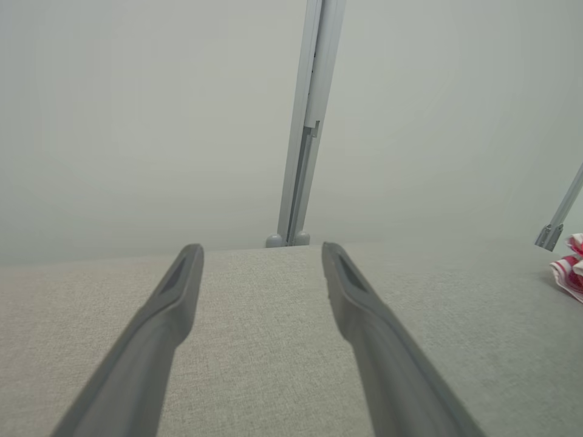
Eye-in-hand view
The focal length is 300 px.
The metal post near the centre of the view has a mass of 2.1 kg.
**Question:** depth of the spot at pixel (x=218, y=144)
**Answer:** approximately 22.9 inches

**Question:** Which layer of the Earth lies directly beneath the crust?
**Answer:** The mantle

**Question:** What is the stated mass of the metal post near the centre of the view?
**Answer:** 2.1 kg

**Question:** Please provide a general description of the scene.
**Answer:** Two grey gripper fingers extend over a broad, mostly empty surface. Behind it stand a pale wall and a metal post, while another metal bar and part of a crumpled item appear at the right edge.

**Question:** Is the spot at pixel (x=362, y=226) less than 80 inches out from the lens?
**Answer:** yes

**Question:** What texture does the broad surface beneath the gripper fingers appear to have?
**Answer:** Fine, fabric-like weave

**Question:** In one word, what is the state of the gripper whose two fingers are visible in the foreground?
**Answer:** Open

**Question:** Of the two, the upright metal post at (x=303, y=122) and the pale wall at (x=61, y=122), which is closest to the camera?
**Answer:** the pale wall

